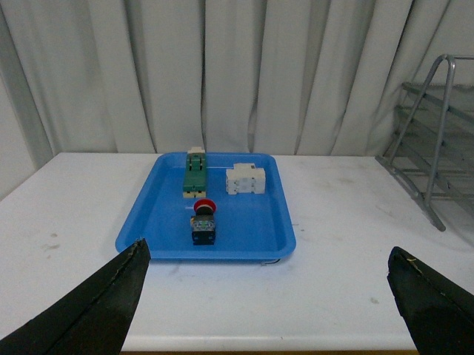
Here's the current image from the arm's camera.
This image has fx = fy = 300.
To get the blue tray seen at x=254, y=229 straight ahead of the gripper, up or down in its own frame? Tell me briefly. Shift down.
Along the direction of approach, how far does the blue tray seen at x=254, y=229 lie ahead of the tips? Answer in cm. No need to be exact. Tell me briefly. 31 cm along the approach axis.
